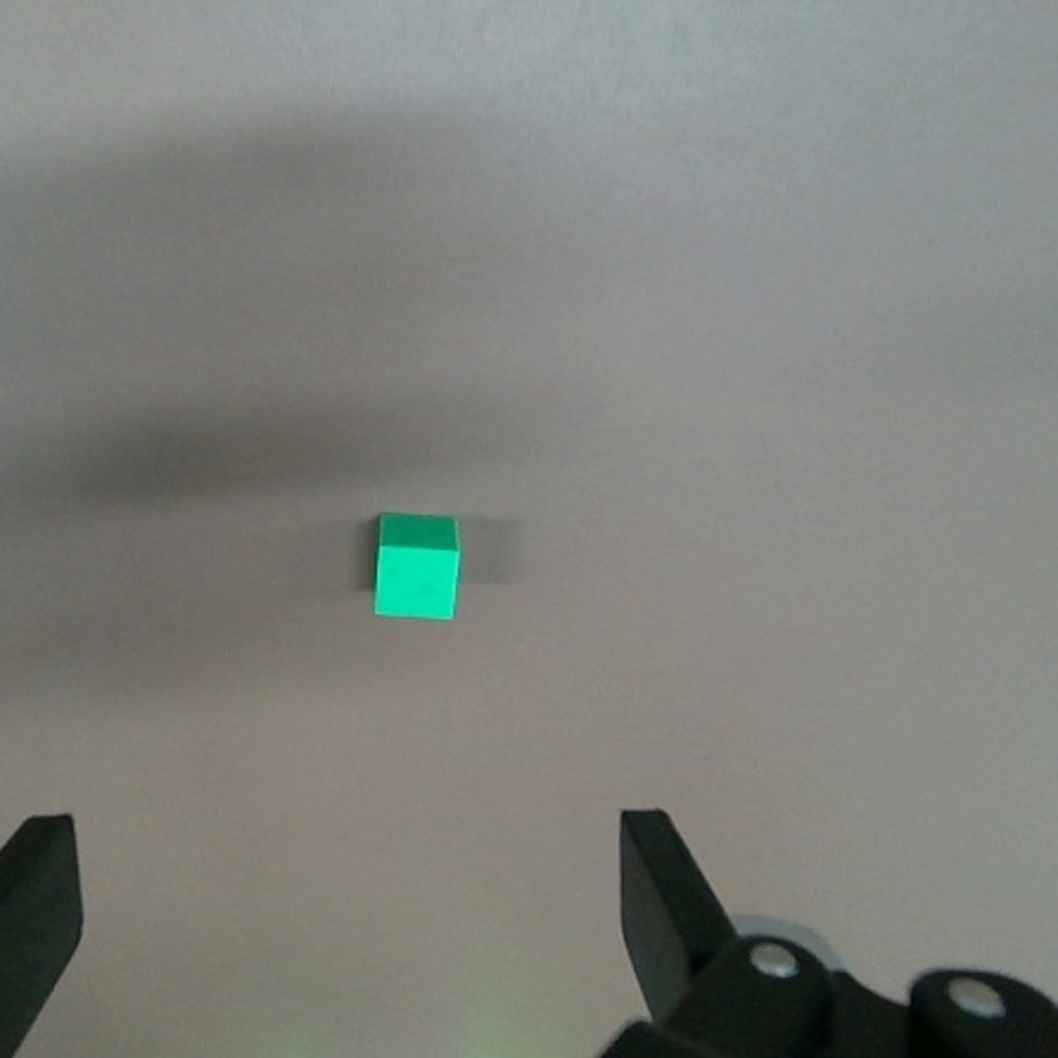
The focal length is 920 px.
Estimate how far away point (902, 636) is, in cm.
46.1
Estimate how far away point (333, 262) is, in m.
0.390
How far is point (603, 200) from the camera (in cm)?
37.8
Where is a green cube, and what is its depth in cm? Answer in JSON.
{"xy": [413, 584], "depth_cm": 41.2}
